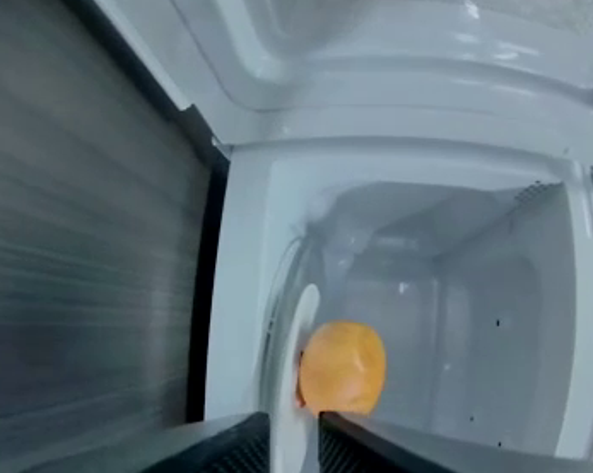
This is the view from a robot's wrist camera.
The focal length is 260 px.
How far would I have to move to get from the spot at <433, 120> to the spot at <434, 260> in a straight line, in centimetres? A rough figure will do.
approx. 29 cm
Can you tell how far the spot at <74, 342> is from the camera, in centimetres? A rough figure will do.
approx. 8 cm
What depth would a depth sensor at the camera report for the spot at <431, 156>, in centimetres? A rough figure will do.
approx. 14 cm
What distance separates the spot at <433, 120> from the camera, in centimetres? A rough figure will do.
approx. 12 cm
